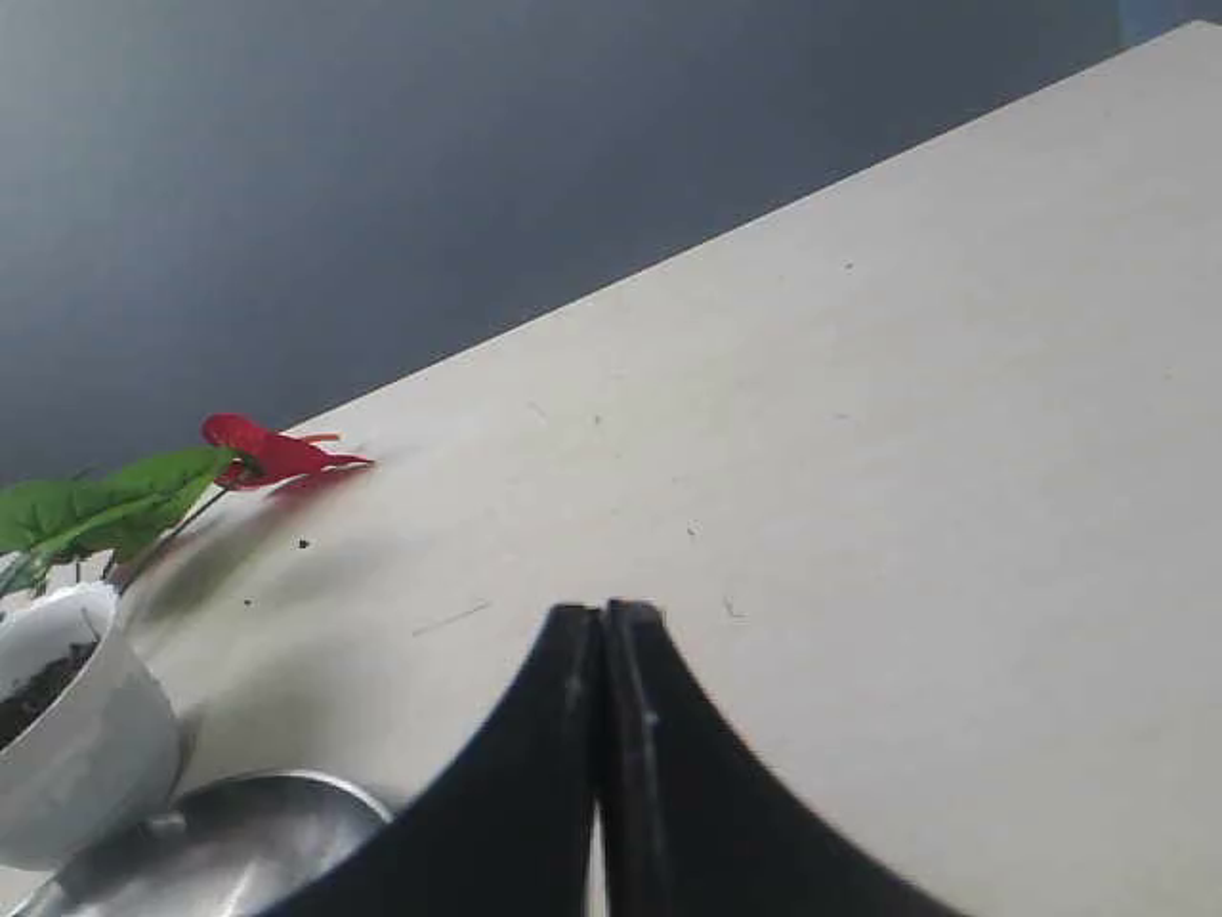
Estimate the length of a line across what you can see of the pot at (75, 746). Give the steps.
True span: about 11.8 cm
Edge pixels: (91, 581), (91, 845)
Apparent span = 845 - 581 = 264 px
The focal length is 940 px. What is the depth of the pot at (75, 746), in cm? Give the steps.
Depth = focal length * true span / apparent span = 940 * 11.8 / 264 = 42.0 cm
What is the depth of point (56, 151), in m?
0.899
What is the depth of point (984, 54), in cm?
88.2
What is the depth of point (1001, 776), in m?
0.278
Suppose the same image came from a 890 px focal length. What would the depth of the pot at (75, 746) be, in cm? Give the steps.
Depth = focal length * true span / apparent span = 890 * 11.8 / 264 = 39.8 cm
